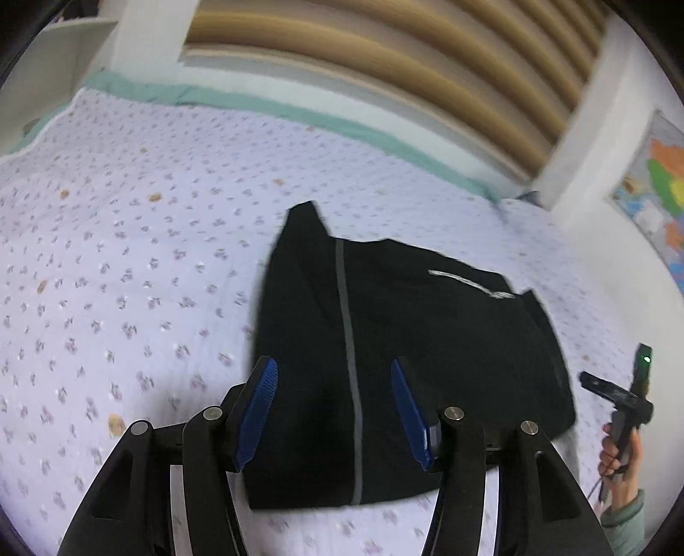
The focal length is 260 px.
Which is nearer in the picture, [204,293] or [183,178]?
[204,293]

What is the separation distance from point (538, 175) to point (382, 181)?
2.667 feet

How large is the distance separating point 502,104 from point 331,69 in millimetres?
578

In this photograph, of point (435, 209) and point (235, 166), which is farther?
point (435, 209)

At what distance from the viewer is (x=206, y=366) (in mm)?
216

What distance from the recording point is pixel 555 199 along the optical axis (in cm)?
76.2

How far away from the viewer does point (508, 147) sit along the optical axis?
2.369 ft

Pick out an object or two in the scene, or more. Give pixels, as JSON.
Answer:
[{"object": "green sleeve", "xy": [624, 525]}, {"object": "black garment", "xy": [427, 343]}]

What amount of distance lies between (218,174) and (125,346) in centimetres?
33.0

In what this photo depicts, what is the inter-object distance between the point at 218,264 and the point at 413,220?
0.421 m

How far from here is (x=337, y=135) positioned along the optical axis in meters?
0.646

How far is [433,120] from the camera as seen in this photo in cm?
70.0

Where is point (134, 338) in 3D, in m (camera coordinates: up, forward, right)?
(-0.046, 0.199, -0.199)

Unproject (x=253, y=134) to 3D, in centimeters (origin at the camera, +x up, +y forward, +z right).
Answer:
(36.9, 51.7, -19.7)

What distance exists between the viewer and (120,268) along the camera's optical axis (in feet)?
0.758

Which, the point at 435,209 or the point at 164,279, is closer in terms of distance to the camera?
the point at 164,279

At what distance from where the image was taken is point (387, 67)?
54.8 centimetres

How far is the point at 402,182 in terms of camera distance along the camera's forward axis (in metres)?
0.641
